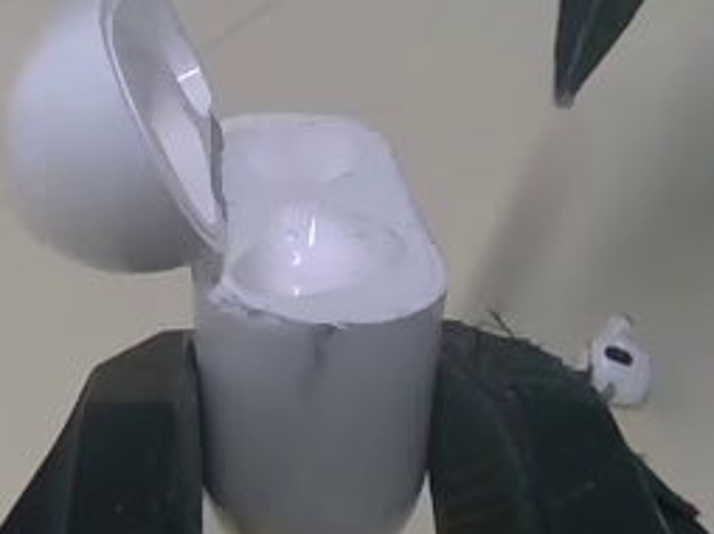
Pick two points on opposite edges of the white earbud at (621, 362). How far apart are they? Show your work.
Real span ≈ 1.5 cm
Edge pixels: (596, 337), (648, 389)
Span in the image = √((648 − 596)² + (389 − 337)²) = 74 px
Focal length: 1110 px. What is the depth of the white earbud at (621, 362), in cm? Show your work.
Depth = focal length × real span / span in the image = 1110 × 1.5 / 74 = 22.5 cm
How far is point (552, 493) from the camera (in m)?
0.07
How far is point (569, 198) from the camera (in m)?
0.32
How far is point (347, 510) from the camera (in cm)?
8.7
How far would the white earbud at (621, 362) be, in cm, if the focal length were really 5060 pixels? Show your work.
Depth = focal length × real span / span in the image = 5060 × 1.5 / 74 = 102.6 cm
